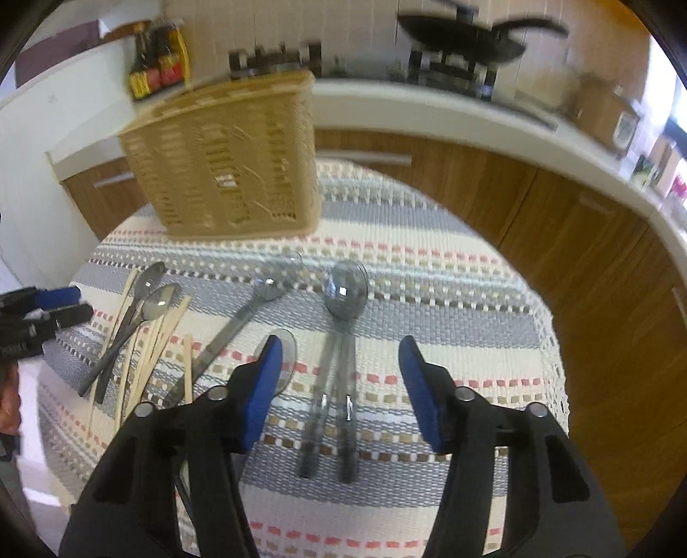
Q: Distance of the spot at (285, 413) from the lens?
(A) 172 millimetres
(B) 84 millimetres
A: (A)
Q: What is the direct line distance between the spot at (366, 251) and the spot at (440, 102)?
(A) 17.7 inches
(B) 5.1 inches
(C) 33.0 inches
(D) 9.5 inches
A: (D)
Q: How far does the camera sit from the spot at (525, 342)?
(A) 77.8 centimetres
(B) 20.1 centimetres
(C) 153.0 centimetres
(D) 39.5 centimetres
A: (B)
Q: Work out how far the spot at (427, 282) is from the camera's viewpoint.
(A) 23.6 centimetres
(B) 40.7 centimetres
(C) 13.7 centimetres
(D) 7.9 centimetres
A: (A)
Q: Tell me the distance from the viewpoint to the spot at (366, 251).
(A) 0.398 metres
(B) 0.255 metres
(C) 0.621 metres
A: (B)
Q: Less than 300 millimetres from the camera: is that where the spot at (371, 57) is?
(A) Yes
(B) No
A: (B)
